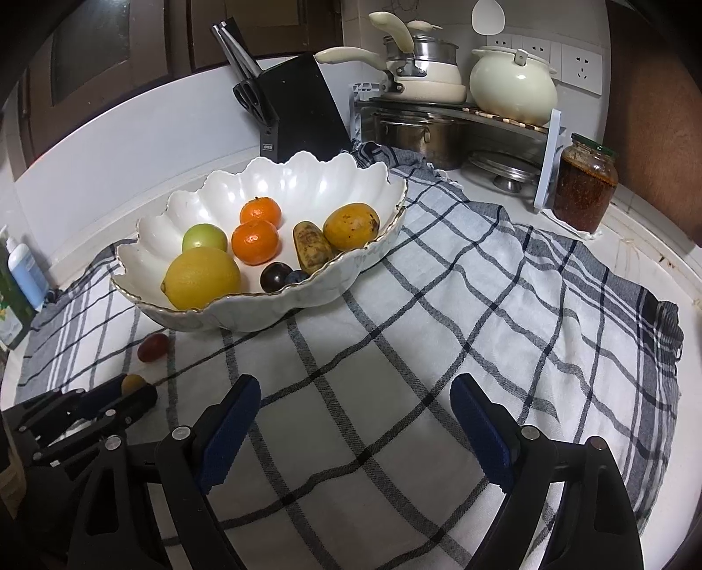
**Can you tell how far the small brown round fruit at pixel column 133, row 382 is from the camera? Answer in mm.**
135 mm.

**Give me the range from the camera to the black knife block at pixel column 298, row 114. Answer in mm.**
355 mm.

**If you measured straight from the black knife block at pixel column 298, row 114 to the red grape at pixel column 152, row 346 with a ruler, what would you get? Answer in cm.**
39.1 cm.

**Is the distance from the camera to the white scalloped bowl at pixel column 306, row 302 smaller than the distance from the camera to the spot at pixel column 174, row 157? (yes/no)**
Yes.

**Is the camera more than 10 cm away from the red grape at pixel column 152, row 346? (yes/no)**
Yes.

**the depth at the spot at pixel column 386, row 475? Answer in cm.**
12.3 cm.

